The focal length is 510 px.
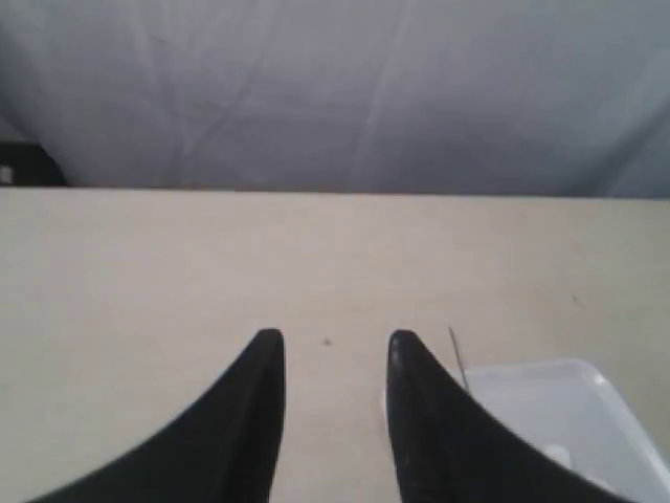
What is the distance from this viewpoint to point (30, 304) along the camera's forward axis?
422 mm

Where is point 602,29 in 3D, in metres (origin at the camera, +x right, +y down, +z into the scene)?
(0.371, -0.273, 0.718)

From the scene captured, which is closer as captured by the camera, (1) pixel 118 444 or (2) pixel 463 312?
(1) pixel 118 444

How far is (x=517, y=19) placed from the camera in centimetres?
67.1

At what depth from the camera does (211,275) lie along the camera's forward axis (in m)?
0.498

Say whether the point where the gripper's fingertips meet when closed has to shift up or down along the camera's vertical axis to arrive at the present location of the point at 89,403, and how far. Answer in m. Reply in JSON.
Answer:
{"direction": "down", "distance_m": 0.097}

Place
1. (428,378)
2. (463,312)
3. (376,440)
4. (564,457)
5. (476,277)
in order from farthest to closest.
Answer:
(476,277) > (463,312) > (564,457) > (376,440) > (428,378)

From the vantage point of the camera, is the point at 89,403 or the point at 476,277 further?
the point at 476,277

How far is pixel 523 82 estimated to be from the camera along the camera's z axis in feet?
2.461

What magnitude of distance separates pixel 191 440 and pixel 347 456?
370mm

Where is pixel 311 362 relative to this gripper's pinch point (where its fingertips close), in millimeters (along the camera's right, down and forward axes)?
(-21, 88, 342)

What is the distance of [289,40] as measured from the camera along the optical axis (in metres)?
0.610

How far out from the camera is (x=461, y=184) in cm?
88.0

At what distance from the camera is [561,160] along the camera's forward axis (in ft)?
2.946

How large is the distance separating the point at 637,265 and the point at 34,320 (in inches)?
29.06

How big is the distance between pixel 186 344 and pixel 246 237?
145mm

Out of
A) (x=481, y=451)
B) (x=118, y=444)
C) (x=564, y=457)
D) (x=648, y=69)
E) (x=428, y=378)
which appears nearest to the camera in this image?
(x=481, y=451)

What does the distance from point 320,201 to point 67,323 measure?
0.309 metres

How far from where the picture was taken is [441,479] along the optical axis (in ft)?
0.228

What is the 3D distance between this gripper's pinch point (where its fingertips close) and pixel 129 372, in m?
0.339

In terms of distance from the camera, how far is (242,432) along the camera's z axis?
75 millimetres

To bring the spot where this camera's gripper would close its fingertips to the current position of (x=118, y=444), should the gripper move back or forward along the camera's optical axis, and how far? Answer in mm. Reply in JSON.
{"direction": "forward", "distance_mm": 248}

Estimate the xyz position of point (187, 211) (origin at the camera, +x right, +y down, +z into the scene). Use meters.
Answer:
(-0.156, -0.018, 0.551)

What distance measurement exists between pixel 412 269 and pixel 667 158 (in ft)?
2.184

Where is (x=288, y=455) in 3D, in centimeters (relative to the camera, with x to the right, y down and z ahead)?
(-3.5, 17.3, 39.6)

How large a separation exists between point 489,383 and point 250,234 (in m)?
0.283

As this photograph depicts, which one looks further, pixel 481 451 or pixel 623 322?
pixel 623 322
